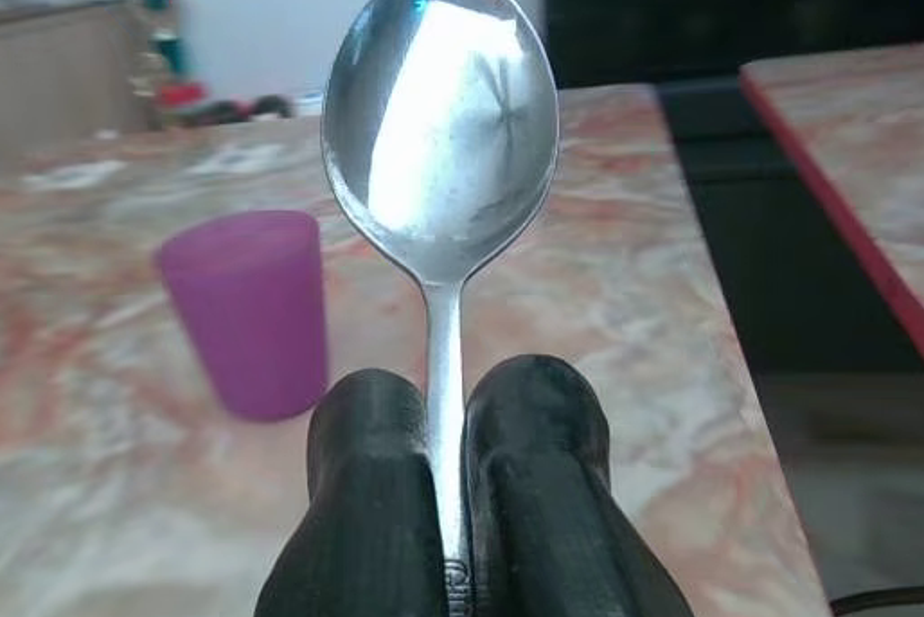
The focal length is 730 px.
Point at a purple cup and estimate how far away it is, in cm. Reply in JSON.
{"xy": [245, 310], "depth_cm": 26.7}
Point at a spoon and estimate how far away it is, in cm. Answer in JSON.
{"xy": [443, 112], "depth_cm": 11.8}
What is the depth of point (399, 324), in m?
0.352
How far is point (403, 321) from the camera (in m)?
0.356
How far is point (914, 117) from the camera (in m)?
0.495
